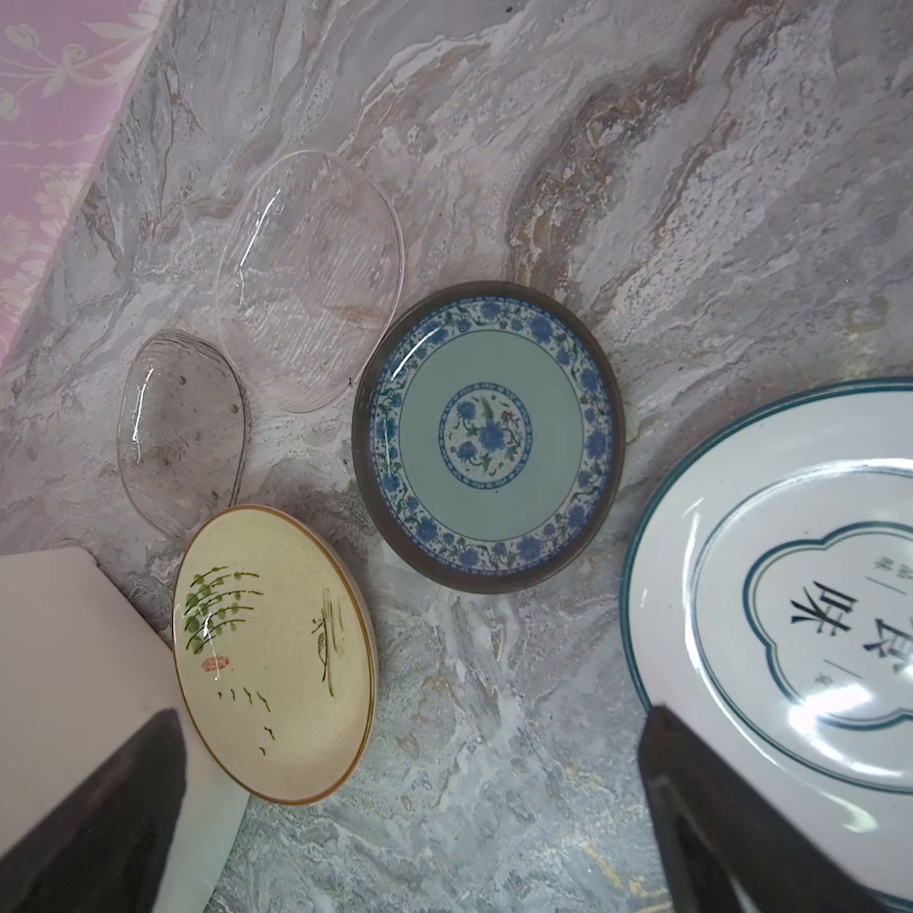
> Toward the blue-patterned plate at (488, 404) in the image: is the white plate at (878, 578) moved up or down?
A) up B) down
A
> If the blue-patterned plate at (488, 404) were picked up and set down at the white plate at (878, 578), which way would it have moved across the image: left or right?
A) right B) left
A
